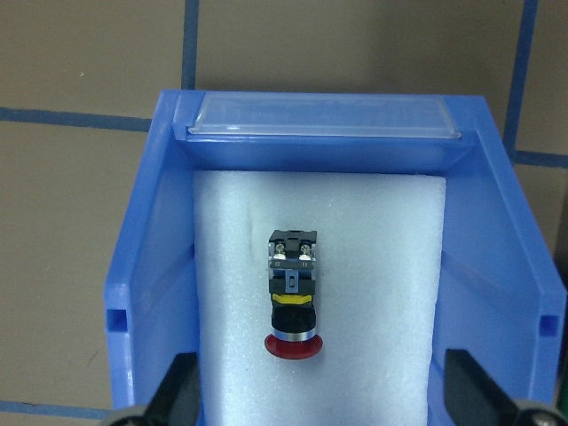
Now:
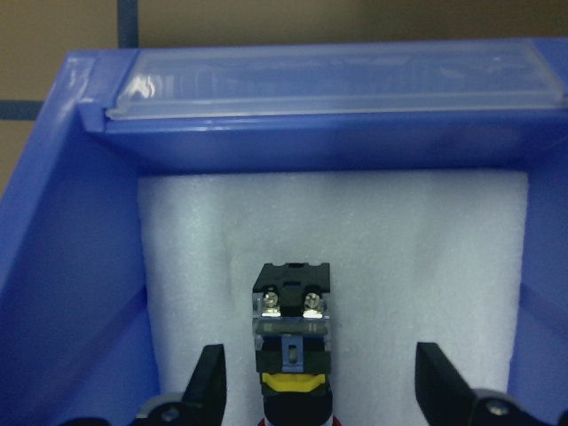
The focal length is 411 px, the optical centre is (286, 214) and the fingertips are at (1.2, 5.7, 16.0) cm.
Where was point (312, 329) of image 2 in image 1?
[304, 266]
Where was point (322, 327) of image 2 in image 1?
[310, 264]
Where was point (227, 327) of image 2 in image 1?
[248, 273]
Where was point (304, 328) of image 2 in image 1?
[300, 265]
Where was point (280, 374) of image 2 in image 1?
[284, 294]
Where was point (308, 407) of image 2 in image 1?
[301, 316]
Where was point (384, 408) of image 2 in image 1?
[350, 333]
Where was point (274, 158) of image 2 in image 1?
[284, 162]
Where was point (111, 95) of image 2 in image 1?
[191, 119]
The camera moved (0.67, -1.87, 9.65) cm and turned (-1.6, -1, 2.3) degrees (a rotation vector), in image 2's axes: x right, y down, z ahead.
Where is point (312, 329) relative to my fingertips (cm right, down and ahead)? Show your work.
Same point in image 1: (304, 266)
Lens distortion: small
With the camera's turn undone = (304, 266) rotated by (1.6, 1, -2.3) degrees = (313, 254)
Parallax in y = 254 - 329 = -75 px
Pixels from centre = 254 - 214 = 40 px
Depth = (focal length * move down - pixels from centre * move ahead) / parallax = (411 * (-1.87) - 40 * 9.65) / (-75) = (-768.57 - 386) / (-75) = -1154.57 / (-75) = 15.4 cm
Right of the camera = (x - centre x) * depth / focal length = (312 - 286) * 15.4 / 411 = 1.0 cm
Down from the camera = (y - centre y) * depth / focal length = (329 - 214) * 15.4 / 411 = 4.3 cm
From the fingertips = (right, down, depth) - fingertips = (1.0, 4.3, 15.4) - (1.2, 5.7, 16.0) = (-0.2, -1.4, -0.6) cm
Is that point where the fingertips would close? maybe
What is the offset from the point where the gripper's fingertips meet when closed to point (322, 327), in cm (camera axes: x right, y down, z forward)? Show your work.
Same point in image 1: (310, 264)
Lens distortion: small
With the camera's turn undone = (310, 264) rotated by (1.6, 1, -2.3) degrees = (319, 251)
Parallax in y = 251 - 327 = -76 px
Pixels from centre = 251 - 214 = 37 px
Depth = (focal length * move down - pixels from centre * move ahead) / parallax = (411 * (-1.87) - 37 * 9.65) / (-76) = (-768.57 - 357.05) / (-76) = -1125.62 / (-76) = 14.8 cm
Right of the camera = (x - centre x) * depth / focal length = (322 - 286) * 14.8 / 411 = 1.3 cm
Down from the camera = (y - centre y) * depth / focal length = (327 - 214) * 14.8 / 411 = 4.1 cm
From the fingertips = (right, down, depth) - fingertips = (1.3, 4.1, 14.8) - (1.2, 5.7, 16.0) = (0.1, -1.6, -1.2) cm
Is that point where the fingertips would close? maybe
